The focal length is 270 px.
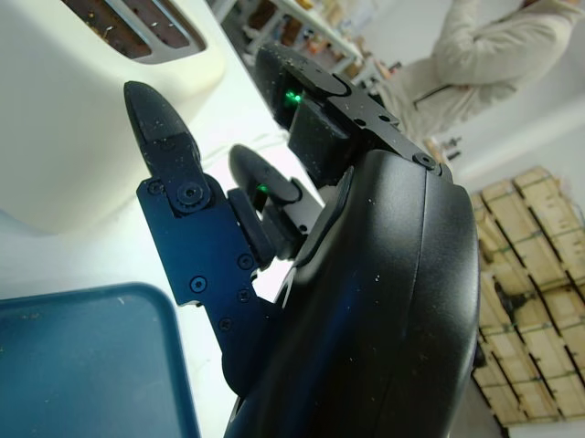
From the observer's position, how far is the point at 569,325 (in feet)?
7.476

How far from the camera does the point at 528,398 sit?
2.456 metres

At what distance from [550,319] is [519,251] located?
638mm

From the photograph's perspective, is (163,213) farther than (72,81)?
No

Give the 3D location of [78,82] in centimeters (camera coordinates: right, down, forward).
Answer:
(-8.5, -5.5, 11.2)

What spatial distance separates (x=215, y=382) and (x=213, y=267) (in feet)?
0.774

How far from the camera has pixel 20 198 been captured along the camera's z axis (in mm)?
169

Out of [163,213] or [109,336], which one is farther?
[109,336]

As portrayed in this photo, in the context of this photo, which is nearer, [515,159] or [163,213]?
[163,213]

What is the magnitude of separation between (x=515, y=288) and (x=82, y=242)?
340.3 centimetres

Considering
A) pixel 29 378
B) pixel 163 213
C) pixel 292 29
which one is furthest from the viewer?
pixel 292 29

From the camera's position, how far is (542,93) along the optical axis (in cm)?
255.9

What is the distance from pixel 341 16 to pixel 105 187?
170.2cm

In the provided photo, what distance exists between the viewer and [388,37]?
312.2 centimetres

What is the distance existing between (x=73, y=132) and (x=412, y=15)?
3835 millimetres

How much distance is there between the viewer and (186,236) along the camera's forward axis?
0.242 ft

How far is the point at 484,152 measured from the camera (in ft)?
9.206

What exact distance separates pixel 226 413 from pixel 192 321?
8.8 cm

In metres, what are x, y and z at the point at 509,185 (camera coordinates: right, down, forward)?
(2.170, -0.273, 2.598)

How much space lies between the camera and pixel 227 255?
0.073 meters

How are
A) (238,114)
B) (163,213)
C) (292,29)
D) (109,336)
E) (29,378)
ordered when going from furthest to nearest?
1. (292,29)
2. (238,114)
3. (109,336)
4. (29,378)
5. (163,213)

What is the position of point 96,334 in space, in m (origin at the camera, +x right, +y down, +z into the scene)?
(-0.133, 0.087, 0.196)

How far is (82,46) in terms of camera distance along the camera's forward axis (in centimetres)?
10.7
